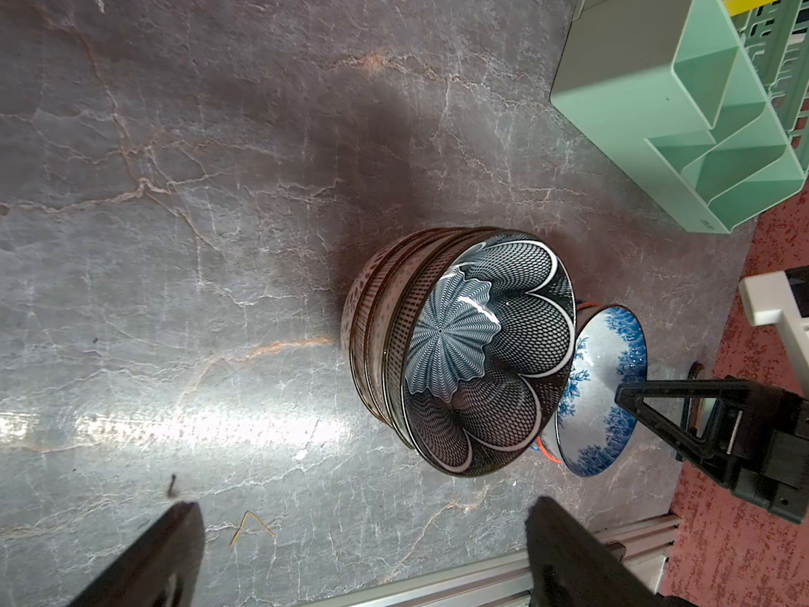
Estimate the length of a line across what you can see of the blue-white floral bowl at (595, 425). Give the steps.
Real span ≈ 12.1 cm
Edge pixels: (581, 475), (622, 306)
Span in pixels = √((622 - 581)² + (475 - 306)²) = 174 px
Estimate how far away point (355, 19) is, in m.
0.228
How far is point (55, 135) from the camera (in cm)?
16.9
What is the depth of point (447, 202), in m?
0.288
